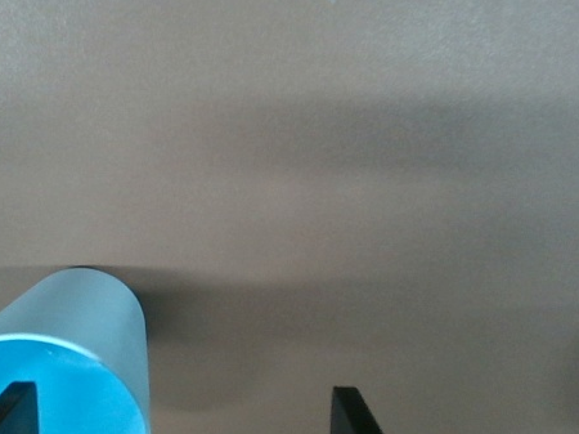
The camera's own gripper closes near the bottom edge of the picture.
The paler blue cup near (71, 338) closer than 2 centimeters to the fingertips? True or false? false
